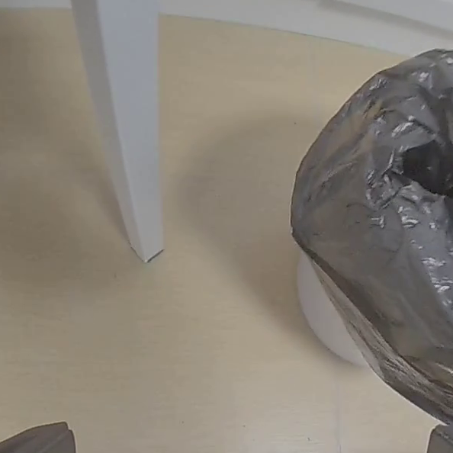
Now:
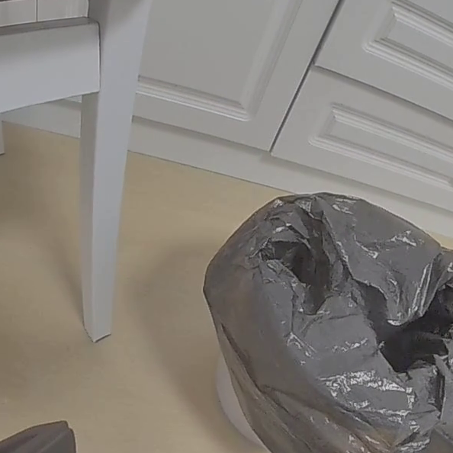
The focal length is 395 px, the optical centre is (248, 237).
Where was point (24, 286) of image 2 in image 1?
[50, 206]
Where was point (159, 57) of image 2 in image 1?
out of view
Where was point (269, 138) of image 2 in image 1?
out of view
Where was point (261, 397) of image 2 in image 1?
[388, 352]
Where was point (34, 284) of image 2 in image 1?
[61, 202]
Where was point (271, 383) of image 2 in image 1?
[408, 338]
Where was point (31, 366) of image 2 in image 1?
[76, 304]
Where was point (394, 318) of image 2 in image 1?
out of view
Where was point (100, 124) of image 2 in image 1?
out of view
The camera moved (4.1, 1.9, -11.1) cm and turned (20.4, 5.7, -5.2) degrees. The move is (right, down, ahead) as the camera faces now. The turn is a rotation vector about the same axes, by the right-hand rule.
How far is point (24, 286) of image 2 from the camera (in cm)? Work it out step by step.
Match in image 1: (50, 206)
Lens distortion: too large to triangulate
Estimated depth ~ 47.3 cm
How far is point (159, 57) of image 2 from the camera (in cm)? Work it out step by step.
Match in image 1: out of view, so can't triangulate
Estimated depth ~ 53.4 cm
